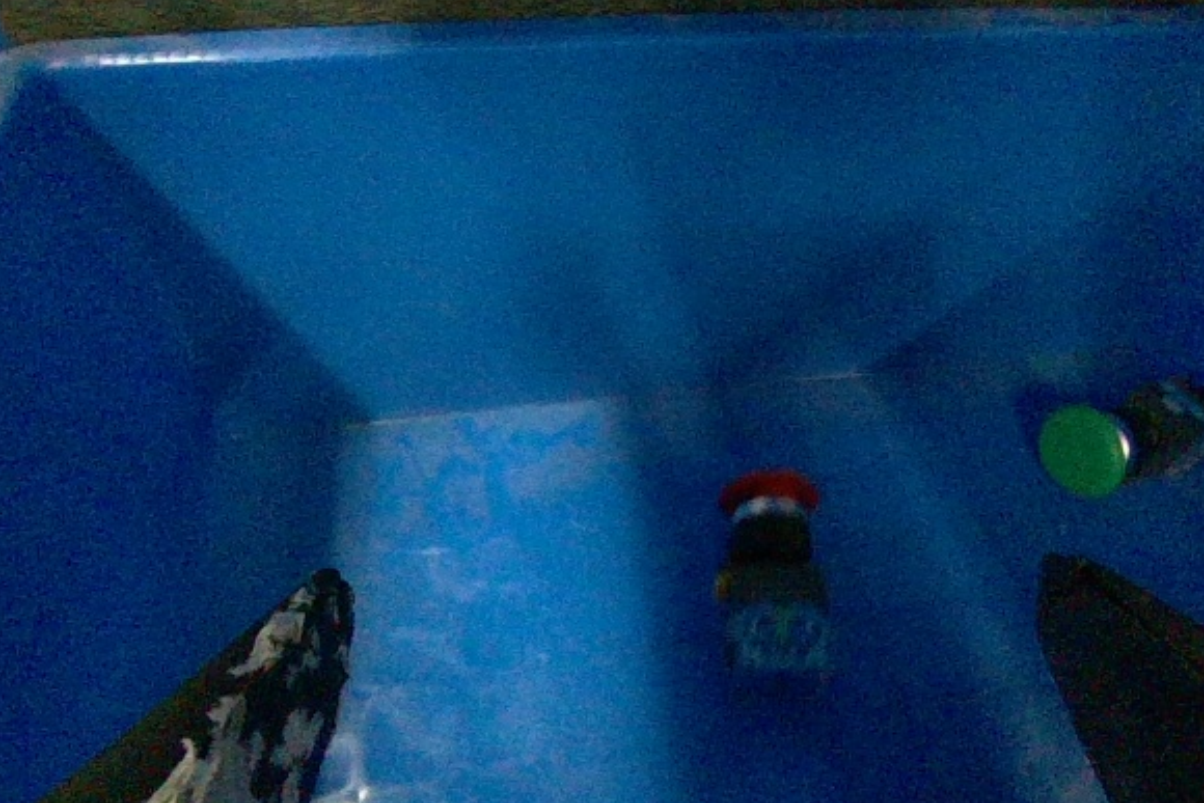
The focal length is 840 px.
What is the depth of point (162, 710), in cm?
7.5
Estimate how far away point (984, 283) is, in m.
0.36
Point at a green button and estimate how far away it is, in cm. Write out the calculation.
Pixel: (1082, 442)
Edge pixels: (1067, 486), (1103, 414)
Size in pixels = √((1103 - 1067)² + (486 - 414)²) = 80 px
Real size ≈ 3.3 cm
Distance = focal length × real size / size in pixels = 840 × 3.3 / 80 = 34.6 cm
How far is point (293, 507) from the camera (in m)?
0.33
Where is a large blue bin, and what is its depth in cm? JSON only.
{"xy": [436, 312], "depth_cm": 31.9}
